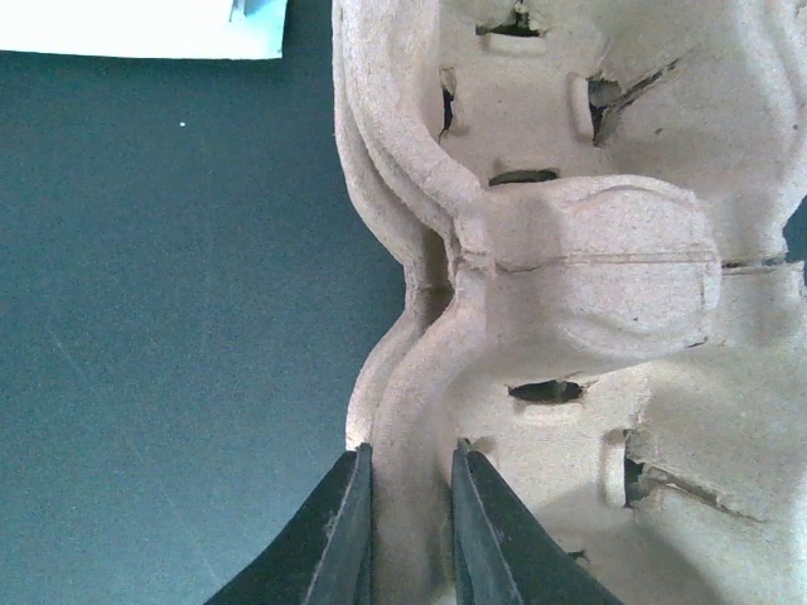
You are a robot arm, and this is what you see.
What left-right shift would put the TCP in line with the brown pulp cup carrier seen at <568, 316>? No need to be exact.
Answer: 0.03 metres right
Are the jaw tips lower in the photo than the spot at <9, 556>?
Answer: no
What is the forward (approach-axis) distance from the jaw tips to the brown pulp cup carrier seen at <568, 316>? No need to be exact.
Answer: about 0.01 metres
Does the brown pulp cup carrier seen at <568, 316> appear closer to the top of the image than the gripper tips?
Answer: yes
